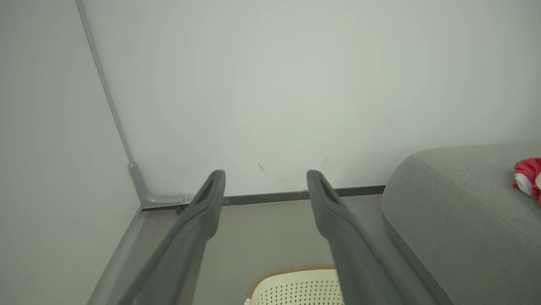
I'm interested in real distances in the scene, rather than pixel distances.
the point at (x=334, y=29) ↔ the point at (x=335, y=156) distance = 47cm
closer to camera (the point at (x=334, y=29) vs the point at (x=335, y=156)) = the point at (x=334, y=29)
range delta the point at (x=147, y=194) minus the point at (x=312, y=289) = 33cm
the point at (x=375, y=145) observed depth = 86cm
point-to-point distance the point at (x=375, y=145)–the point at (x=266, y=92) = 50cm
distance camera to the point at (x=266, y=92) = 73cm
depth reading for the point at (x=425, y=145) = 88cm
